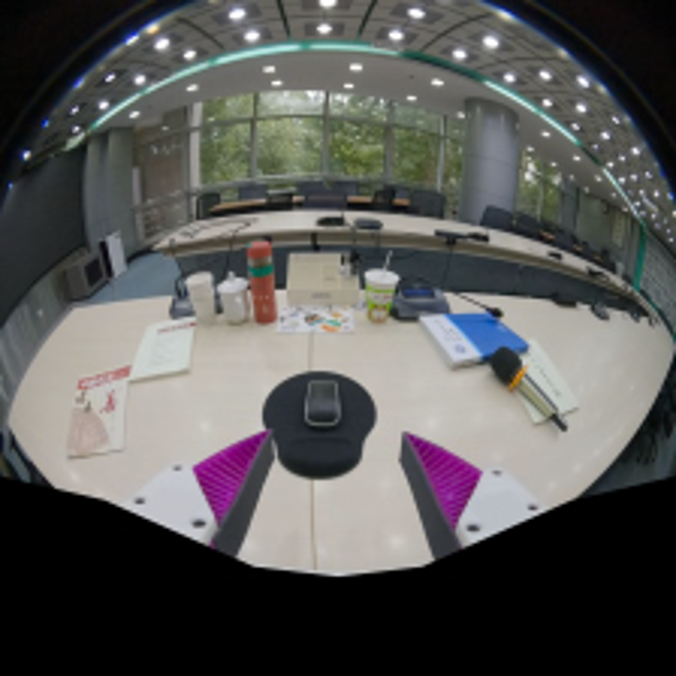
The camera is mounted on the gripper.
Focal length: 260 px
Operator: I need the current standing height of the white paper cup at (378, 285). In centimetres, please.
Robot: 13.4 centimetres
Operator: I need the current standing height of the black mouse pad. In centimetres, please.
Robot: 1.6 centimetres
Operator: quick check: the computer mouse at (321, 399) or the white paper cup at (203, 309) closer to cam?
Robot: The computer mouse
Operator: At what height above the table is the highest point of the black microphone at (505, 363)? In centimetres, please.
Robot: 7.3 centimetres
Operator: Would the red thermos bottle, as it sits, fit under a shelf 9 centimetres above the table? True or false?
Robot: False
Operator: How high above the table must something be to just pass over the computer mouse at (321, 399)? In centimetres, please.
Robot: 2.2 centimetres
